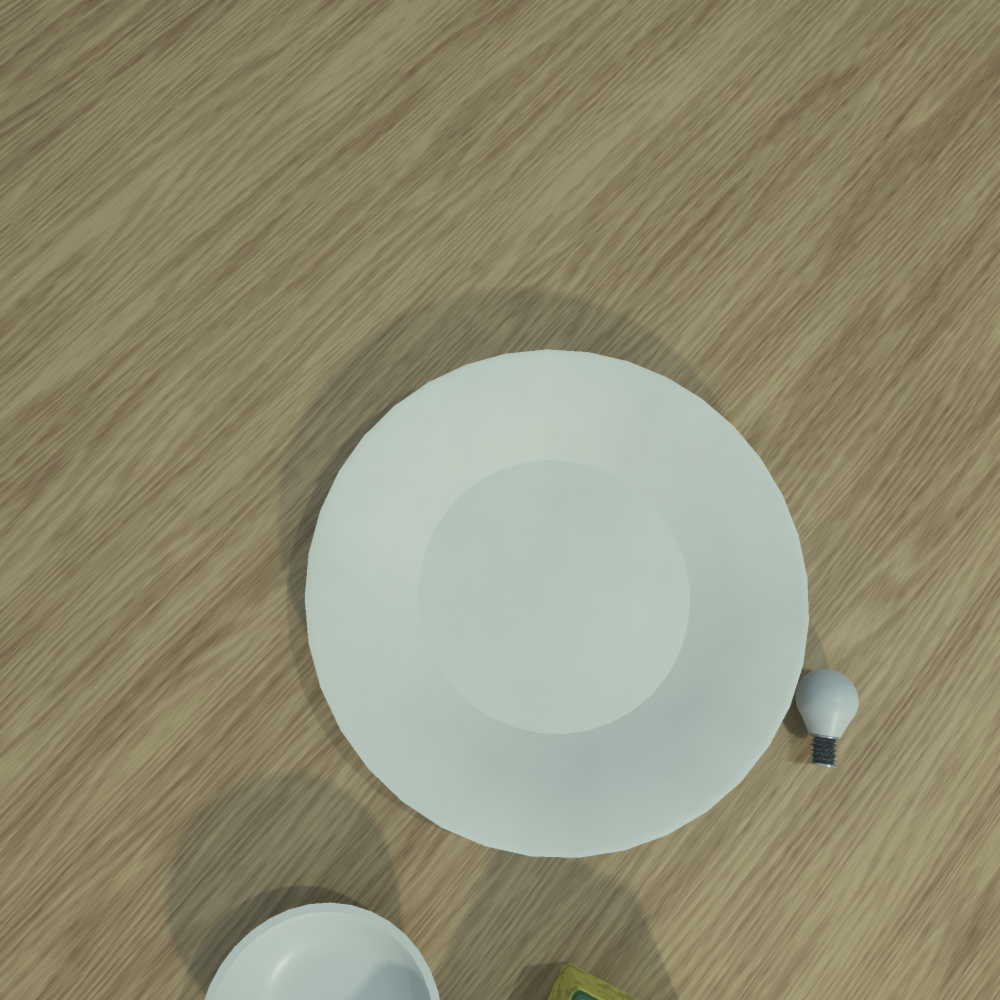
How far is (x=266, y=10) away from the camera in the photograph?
1.325ft

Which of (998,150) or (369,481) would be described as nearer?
(369,481)

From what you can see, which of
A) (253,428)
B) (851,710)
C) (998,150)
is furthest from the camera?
(998,150)

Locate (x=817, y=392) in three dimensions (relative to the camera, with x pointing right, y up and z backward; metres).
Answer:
(0.146, 0.050, -0.380)

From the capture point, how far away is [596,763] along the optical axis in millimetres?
330

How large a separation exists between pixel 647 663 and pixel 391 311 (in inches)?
7.57

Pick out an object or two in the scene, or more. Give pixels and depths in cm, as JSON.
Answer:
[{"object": "plate", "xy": [557, 603], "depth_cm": 34.8}]

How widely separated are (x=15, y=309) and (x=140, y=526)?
115 millimetres

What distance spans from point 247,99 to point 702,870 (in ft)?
1.314

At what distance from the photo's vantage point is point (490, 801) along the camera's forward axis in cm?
31.7

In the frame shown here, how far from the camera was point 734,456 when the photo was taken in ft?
1.145

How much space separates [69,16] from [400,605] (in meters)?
0.327

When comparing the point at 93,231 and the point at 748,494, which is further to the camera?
the point at 93,231

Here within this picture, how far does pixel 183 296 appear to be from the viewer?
0.370m

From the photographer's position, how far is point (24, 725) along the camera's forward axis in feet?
1.077

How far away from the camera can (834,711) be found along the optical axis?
1.072ft

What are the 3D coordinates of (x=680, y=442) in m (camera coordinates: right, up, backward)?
(0.078, 0.025, -0.355)

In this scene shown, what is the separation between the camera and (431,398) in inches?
13.59
